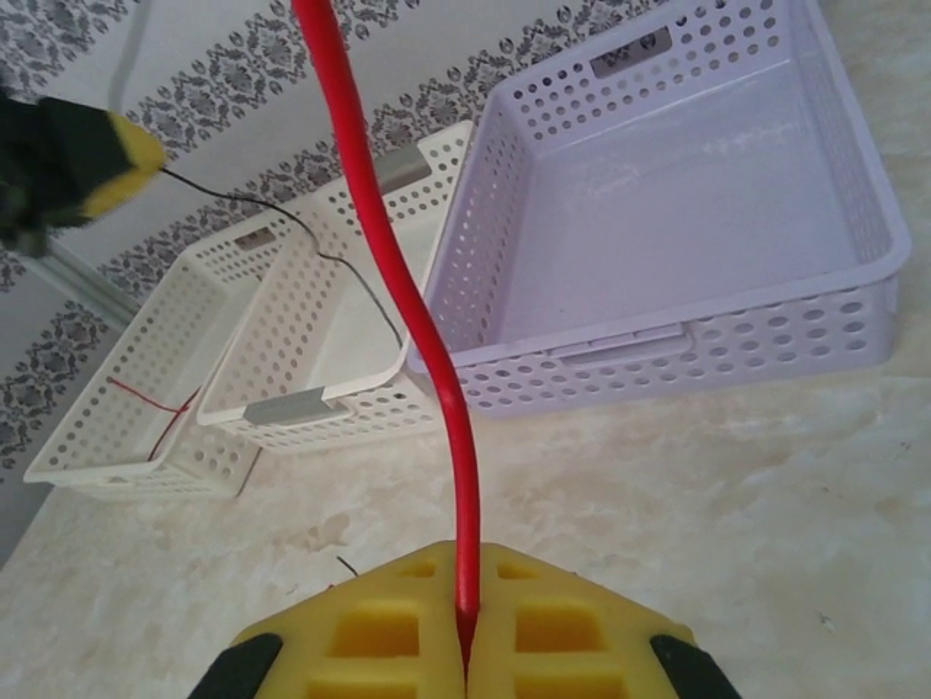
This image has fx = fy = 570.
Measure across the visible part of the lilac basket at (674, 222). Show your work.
True size ~ 26.1 cm
Edges: (445, 230), (881, 168)
Size in the image = sqrt((881 - 445)**2 + (230 - 168)**2) = 440 px
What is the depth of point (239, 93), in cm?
61.8
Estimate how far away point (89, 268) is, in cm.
85.9
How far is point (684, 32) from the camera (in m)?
0.462
